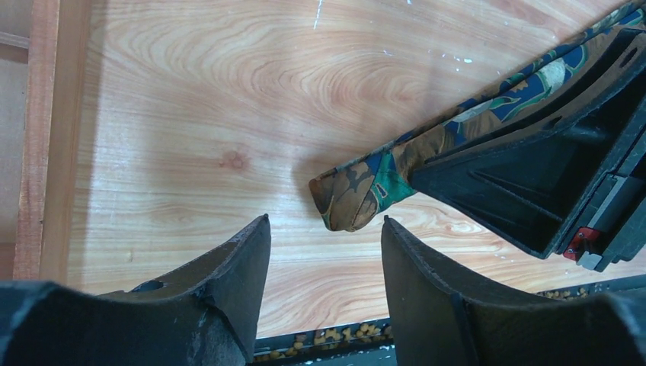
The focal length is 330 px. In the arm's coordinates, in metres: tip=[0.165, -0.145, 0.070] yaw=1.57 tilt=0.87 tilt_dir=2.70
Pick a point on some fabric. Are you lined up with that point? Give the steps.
Fabric: pixel (364, 186)
Spot straight below the gripper: (278, 200)
Error right in the picture ~ 0.039 m
Error up in the picture ~ 0.012 m
Picture right, in the arm's axes = (cos(yaw), sin(yaw)) = (cos(1.57), sin(1.57)) = (0.001, 1.000)
Picture up, in the arm's axes = (-sin(yaw), cos(yaw)) = (-1.000, 0.001)
Move = error right * picture right + error up * picture up = 0.039 * (0.001, 1.000) + 0.012 * (-1.000, 0.001) = (-0.012, 0.039) m
Target = tip + move = (0.165, -0.145) + (-0.012, 0.039) = (0.153, -0.106) m
Length of the move = sqrt((-0.012)**2 + 0.039**2) = 0.041 m
Lined up (within 0.02 m)? 0.041 >= 0.02, so no
